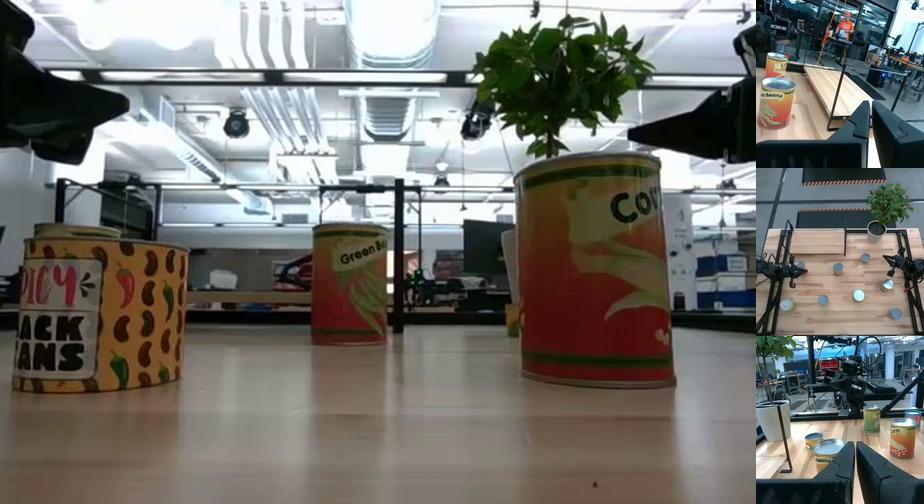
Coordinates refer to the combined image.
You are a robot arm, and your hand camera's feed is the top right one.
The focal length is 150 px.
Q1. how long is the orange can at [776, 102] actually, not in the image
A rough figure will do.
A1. 11cm, roughly.

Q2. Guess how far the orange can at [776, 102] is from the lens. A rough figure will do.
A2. That's 31cm.

